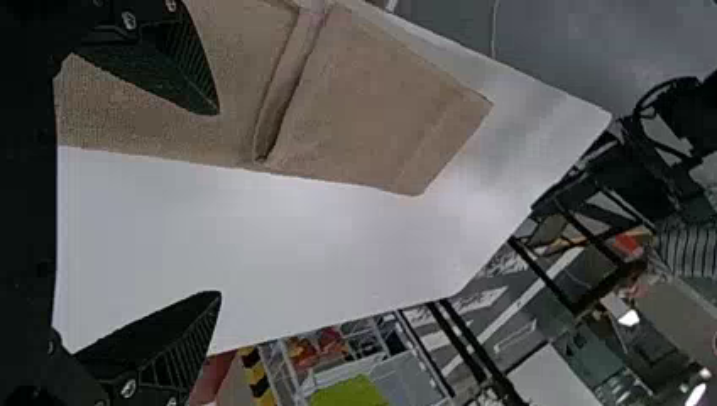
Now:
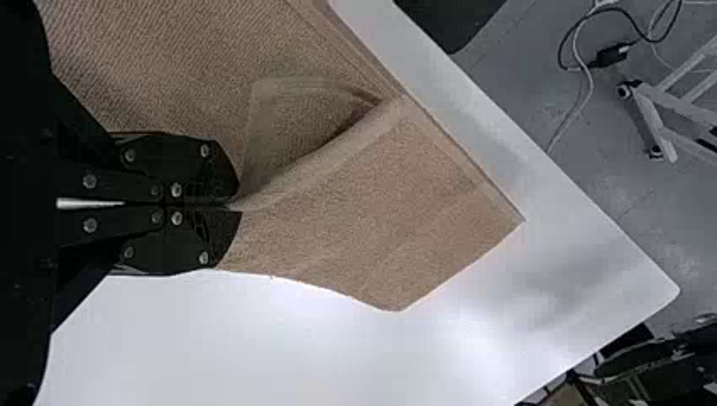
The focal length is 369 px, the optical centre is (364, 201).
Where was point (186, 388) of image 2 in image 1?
[277, 298]
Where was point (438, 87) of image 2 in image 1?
[395, 38]
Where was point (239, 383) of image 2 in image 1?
[310, 284]
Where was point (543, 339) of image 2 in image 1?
[516, 184]
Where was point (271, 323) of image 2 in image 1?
[322, 237]
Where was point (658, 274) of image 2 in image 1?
[591, 109]
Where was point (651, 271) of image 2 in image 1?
[586, 108]
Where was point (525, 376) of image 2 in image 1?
[510, 215]
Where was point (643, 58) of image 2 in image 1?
out of view
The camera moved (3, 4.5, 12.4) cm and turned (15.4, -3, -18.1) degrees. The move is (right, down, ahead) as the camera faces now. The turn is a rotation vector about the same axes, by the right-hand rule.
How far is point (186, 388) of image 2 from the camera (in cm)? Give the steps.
Same point in image 1: (277, 298)
Lens distortion: small
With the camera's turn undone = (277, 298) rotated by (-15.4, 3, 18.1) degrees = (245, 377)
Disparity in x = 245 - 186 = 59 px
Pixels from centre = 245 - 364 = -119 px
Depth = (focal length · move right - pixels from centre · move ahead) / disparity = (369 · 3 - (-119) · 12.4) / 59 = (1107 - (-1475.6)) / 59 = 2582.6 / 59 = 43.8 cm
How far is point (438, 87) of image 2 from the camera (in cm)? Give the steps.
Same point in image 1: (395, 38)
Lens distortion: small
With the camera's turn undone = (395, 38) rotated by (-15.4, 3, 18.1) degrees = (443, 163)
Disparity in y = 163 - 87 = 76 px
Pixels from centre = 163 - 201 = -38 px
Depth = (focal length · move down - pixels from centre · move ahead) / disparity = (369 · 4.5 - (-38) · 12.4) / 76 = (1660.5 - (-471.2)) / 76 = 2131.7 / 76 = 28.0 cm
